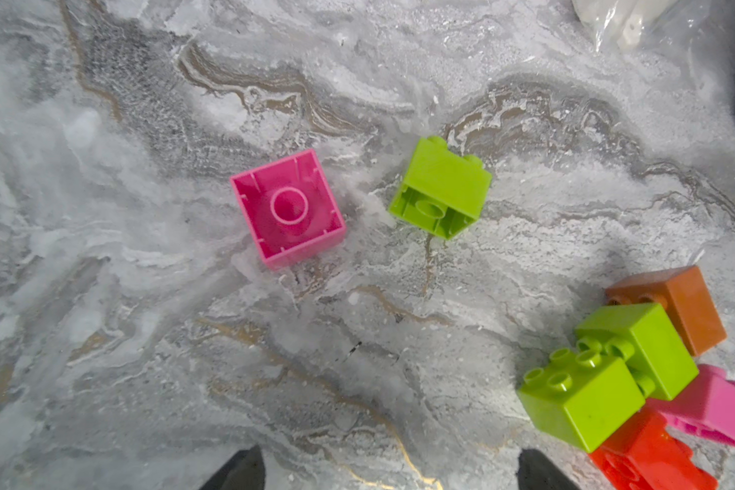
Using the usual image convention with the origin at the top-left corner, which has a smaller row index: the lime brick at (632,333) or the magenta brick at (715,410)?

the lime brick

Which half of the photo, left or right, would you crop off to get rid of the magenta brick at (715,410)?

right

